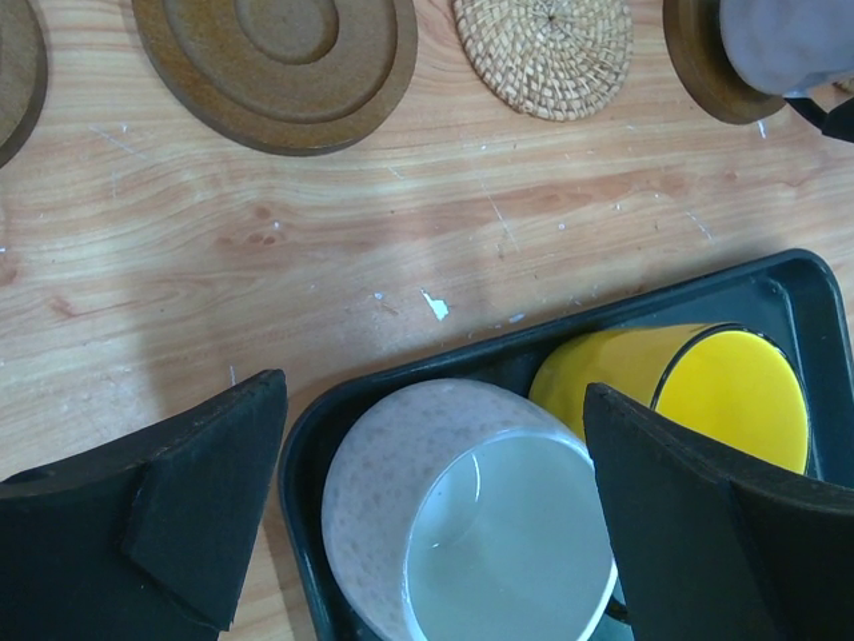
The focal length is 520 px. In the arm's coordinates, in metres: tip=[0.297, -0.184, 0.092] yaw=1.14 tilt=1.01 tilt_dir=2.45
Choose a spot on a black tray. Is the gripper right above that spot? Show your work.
Black tray: at (783, 294)
Going straight down, the gripper lands at: (376, 382)
Error right in the image: about 0.273 m
Error up in the image: about 0.058 m
Image right, in the arm's axes = (cos(yaw), sin(yaw)) = (cos(1.14), sin(1.14)) = (0.418, 0.909)
Image up, in the arm's axes = (-sin(yaw), cos(yaw)) = (-0.909, 0.418)
Move = error right * image right + error up * image up = 0.273 * (0.418, 0.909) + 0.058 * (-0.909, 0.418) = (0.061, 0.272) m
Target = tip + move = (0.297, -0.184) + (0.061, 0.272) = (0.358, 0.088) m
Distance to move = sqrt(0.061^2 + 0.272^2) = 0.279 m
Lined up (within 0.02 m)? 0.279 >= 0.02, so no
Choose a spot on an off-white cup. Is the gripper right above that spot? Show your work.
Off-white cup: at (463, 521)
Going straight down, the gripper lands at: (376, 382)
Error right in the image: about 0.044 m
Error up in the image: about -0.060 m
Image right, in the arm's axes = (cos(yaw), sin(yaw)) = (cos(1.14), sin(1.14)) = (0.418, 0.909)
Image up, in the arm's axes = (-sin(yaw), cos(yaw)) = (-0.909, 0.418)
Move = error right * image right + error up * image up = 0.044 * (0.418, 0.909) + (-0.060) * (-0.909, 0.418) = (0.073, 0.015) m
Target = tip + move = (0.297, -0.184) + (0.073, 0.015) = (0.370, -0.169) m
Distance to move = sqrt(0.073^2 + 0.015^2) = 0.075 m
Lined up (within 0.02 m)? 0.075 >= 0.02, so no
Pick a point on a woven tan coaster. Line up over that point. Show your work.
Woven tan coaster: at (553, 56)
Going straight down, the gripper lands at: (376, 382)
Error right in the image: about 0.088 m
Error up in the image: about 0.163 m
Image right, in the arm's axes = (cos(yaw), sin(yaw)) = (cos(1.14), sin(1.14)) = (0.418, 0.909)
Image up, in the arm's axes = (-sin(yaw), cos(yaw)) = (-0.909, 0.418)
Move = error right * image right + error up * image up = 0.088 * (0.418, 0.909) + 0.163 * (-0.909, 0.418) = (-0.111, 0.148) m
Target = tip + move = (0.297, -0.184) + (-0.111, 0.148) = (0.186, -0.036) m
Distance to move = sqrt((-0.111)^2 + 0.148^2) = 0.185 m
Lined up to begin with (within 0.02 m)? 0.185 >= 0.02, so no
